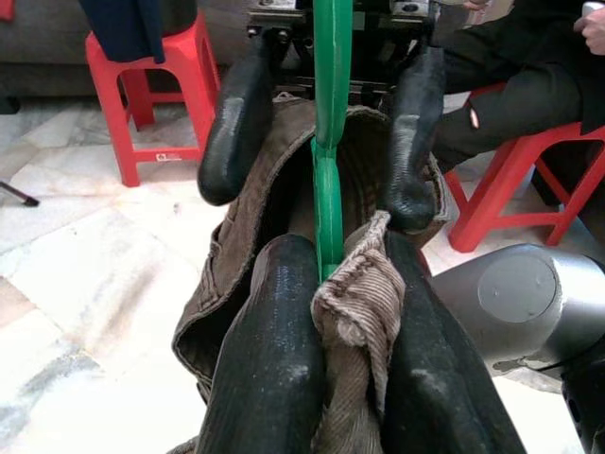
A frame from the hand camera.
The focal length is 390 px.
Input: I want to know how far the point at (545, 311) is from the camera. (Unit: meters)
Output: around 0.240 meters
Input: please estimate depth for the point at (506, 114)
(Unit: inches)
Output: around 29.8 inches
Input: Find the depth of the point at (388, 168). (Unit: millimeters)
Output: around 112 millimeters
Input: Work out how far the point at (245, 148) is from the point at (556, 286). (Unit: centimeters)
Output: around 22.5 centimeters
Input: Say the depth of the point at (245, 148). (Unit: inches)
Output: around 5.1 inches
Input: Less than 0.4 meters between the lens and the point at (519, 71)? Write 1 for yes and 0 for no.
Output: 0
